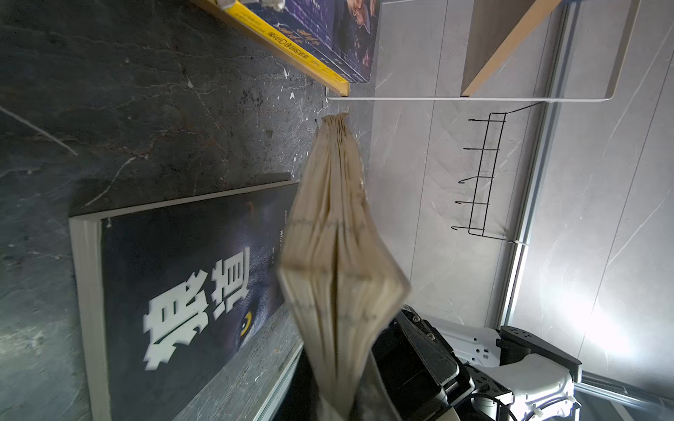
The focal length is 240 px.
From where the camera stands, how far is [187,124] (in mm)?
160

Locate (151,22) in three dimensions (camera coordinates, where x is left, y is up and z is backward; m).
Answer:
(0.104, 0.094, -0.132)

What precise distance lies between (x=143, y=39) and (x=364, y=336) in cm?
17.6

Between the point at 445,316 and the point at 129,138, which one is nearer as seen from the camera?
the point at 129,138

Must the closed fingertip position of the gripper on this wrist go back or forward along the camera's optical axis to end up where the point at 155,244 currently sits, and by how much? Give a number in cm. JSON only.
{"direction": "forward", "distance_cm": 3.7}

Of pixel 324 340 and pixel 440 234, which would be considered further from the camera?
pixel 440 234

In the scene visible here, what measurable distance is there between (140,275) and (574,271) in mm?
967

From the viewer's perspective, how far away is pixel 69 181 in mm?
109

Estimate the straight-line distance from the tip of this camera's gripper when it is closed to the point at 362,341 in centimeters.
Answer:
3.5

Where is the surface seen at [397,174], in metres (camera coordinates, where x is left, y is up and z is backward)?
(-0.209, 0.086, -0.799)

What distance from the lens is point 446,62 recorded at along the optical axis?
69.4cm

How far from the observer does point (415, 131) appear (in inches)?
29.77

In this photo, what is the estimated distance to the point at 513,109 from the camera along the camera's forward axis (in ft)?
2.139

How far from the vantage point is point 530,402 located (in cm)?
27.2

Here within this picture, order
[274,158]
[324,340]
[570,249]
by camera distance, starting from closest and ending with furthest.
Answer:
[324,340] → [274,158] → [570,249]

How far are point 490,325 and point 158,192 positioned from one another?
0.973 meters

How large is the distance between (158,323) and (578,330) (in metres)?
1.029

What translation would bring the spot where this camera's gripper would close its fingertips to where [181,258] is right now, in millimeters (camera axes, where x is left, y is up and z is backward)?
(98, 17, -53)

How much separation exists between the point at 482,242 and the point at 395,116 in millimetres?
467

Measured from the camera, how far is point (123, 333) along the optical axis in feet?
0.408

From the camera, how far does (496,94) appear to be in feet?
2.192

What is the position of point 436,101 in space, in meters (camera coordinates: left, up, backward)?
(-0.308, 0.286, -0.720)

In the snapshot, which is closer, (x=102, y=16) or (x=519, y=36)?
(x=102, y=16)

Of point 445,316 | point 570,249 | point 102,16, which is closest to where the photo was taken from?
point 102,16

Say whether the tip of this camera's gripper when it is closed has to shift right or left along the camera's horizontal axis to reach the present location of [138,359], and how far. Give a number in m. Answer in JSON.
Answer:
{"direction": "left", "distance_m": 0.112}

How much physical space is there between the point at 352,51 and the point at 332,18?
57mm

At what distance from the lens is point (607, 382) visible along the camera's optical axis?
26.86 inches
